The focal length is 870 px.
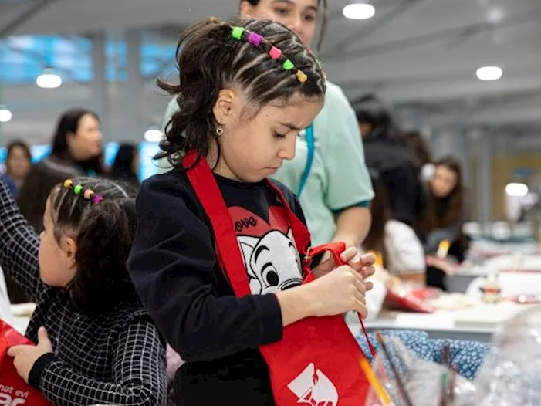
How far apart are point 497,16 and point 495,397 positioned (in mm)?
8133

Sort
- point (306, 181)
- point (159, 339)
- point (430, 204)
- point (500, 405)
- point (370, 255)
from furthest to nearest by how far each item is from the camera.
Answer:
point (430, 204) → point (306, 181) → point (159, 339) → point (370, 255) → point (500, 405)

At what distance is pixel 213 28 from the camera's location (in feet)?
4.15

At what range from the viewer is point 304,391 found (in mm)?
1142

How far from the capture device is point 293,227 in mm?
1326

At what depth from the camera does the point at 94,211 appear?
5.20 ft

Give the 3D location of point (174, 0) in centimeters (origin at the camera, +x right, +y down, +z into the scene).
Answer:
(-83, -175, 747)

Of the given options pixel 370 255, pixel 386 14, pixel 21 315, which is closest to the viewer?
pixel 370 255

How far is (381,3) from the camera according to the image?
8201 mm

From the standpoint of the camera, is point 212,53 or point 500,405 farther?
point 212,53

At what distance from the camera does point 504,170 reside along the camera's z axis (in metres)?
20.4

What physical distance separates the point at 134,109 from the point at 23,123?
6.38m

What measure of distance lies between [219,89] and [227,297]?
0.32m

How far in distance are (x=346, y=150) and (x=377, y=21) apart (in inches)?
284

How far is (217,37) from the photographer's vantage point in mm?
1258

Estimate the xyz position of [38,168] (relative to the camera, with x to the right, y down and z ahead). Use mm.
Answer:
(-842, -125, 3150)

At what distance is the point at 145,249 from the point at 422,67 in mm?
9547

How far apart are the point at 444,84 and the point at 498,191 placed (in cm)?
879

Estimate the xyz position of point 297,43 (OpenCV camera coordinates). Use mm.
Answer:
(40, -234, 1272)

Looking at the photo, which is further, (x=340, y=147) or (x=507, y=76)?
(x=507, y=76)

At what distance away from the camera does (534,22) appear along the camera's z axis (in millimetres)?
9123

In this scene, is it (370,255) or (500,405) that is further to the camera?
(370,255)

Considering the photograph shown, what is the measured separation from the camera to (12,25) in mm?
7938
